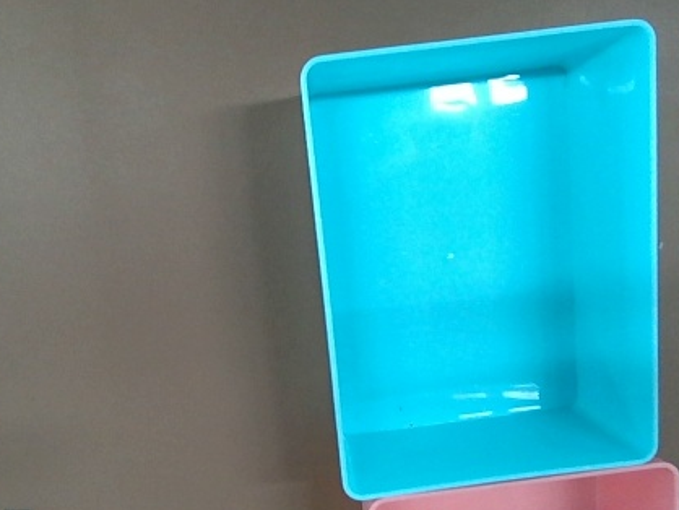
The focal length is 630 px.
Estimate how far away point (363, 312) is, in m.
0.549
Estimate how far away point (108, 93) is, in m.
0.512
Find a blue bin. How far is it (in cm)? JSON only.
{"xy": [483, 168], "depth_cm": 53.2}
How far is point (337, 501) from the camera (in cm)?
57.8
